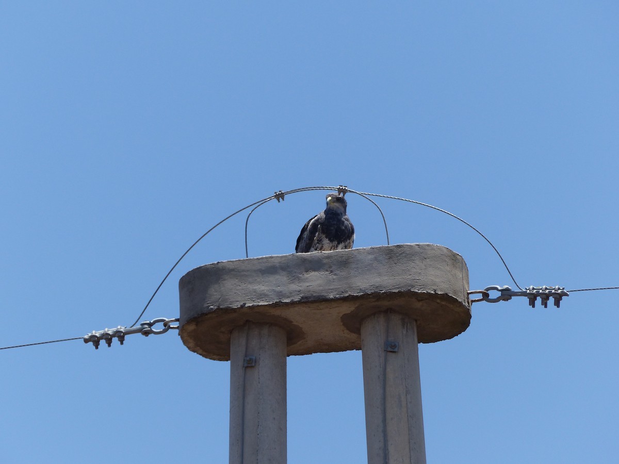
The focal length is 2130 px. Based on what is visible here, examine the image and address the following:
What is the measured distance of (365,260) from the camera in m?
16.0

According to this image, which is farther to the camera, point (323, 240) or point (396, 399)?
point (323, 240)

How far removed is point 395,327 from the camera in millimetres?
16062

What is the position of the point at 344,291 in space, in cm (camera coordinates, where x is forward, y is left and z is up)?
(1588, -26, -45)

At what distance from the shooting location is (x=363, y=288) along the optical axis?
15844mm

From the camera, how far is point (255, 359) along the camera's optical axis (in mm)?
16203

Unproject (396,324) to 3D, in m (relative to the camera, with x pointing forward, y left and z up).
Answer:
(16.09, -0.66, -0.70)

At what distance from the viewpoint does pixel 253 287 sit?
639 inches

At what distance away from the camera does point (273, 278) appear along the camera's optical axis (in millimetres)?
16203

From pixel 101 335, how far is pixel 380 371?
2947 mm

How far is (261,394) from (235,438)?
428mm

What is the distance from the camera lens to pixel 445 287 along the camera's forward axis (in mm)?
16000

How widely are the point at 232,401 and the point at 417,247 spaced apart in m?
1.81

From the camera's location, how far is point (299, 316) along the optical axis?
644 inches

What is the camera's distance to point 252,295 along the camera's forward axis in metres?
16.2

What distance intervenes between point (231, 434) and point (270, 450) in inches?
18.7

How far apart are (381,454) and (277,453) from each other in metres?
0.88

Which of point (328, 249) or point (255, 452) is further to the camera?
point (328, 249)

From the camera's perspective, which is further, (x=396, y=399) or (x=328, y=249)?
(x=328, y=249)

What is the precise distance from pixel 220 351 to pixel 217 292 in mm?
1195

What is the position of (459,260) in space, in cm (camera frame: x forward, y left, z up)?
(1648, -117, -22)
